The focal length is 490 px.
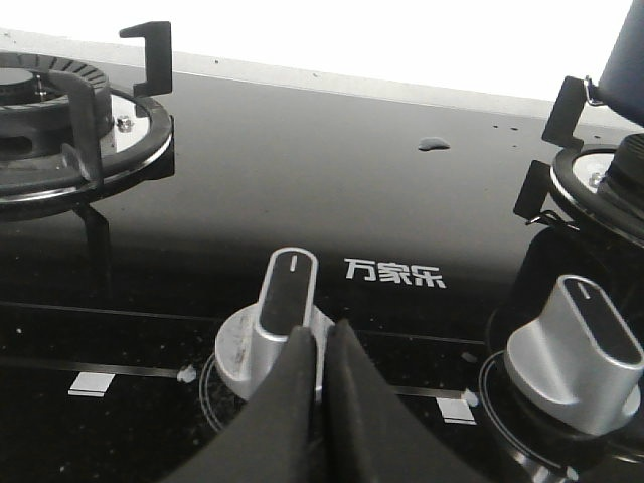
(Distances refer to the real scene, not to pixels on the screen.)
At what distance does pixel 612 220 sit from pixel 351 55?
0.334m

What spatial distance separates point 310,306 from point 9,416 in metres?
0.096

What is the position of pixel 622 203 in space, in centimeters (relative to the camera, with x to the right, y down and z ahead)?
(18.5, -1.1, 30.9)

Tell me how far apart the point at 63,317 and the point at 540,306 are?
0.198 metres

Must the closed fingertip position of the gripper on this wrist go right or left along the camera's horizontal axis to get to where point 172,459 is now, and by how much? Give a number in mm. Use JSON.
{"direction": "left", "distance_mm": 42}

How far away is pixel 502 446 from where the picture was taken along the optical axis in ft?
0.524

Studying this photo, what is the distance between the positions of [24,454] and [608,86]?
34.5cm

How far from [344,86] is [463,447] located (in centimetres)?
40.6

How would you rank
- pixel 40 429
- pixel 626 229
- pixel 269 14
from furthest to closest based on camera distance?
pixel 269 14, pixel 626 229, pixel 40 429

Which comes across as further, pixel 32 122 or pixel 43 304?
pixel 32 122

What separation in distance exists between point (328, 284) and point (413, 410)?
6.9cm

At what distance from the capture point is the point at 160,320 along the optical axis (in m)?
0.189

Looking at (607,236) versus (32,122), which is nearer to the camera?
(32,122)

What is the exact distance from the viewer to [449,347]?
19.5 cm

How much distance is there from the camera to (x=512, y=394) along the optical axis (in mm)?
177

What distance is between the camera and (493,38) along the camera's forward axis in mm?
534

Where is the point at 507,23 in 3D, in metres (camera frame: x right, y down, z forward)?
(0.194, -0.208, 0.526)

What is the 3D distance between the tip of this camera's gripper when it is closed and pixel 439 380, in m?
0.080

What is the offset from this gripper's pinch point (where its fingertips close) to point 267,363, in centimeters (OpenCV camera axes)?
(-1.4, 0.4, 1.4)

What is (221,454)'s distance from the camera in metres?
0.066

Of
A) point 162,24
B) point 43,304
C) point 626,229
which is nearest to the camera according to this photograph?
point 43,304

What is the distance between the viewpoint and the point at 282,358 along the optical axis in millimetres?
96

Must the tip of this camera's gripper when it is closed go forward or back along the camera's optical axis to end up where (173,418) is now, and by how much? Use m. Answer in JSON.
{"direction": "forward", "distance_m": 0.038}

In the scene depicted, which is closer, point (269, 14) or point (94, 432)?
point (94, 432)

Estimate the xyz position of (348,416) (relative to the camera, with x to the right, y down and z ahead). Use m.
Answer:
(0.004, 0.031, 0.078)

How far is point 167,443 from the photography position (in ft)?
0.483

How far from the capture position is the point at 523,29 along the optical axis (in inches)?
20.85
